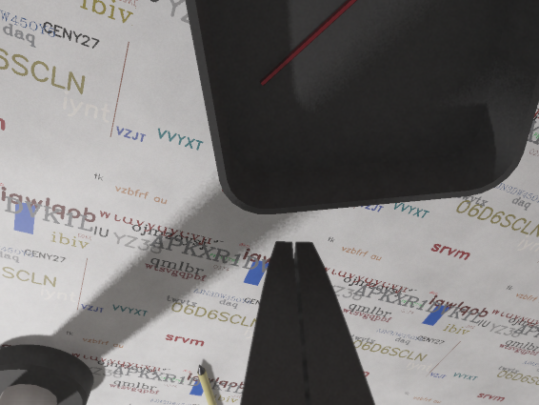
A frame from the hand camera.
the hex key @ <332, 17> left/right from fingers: right: 2.4 centimeters
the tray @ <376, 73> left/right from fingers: right: 5.0 centimeters
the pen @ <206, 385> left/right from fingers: left: 6.9 centimeters
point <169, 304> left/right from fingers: left: 8.8 centimeters
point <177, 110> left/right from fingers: left: 6.0 centimeters
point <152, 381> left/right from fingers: left: 11.8 centimeters
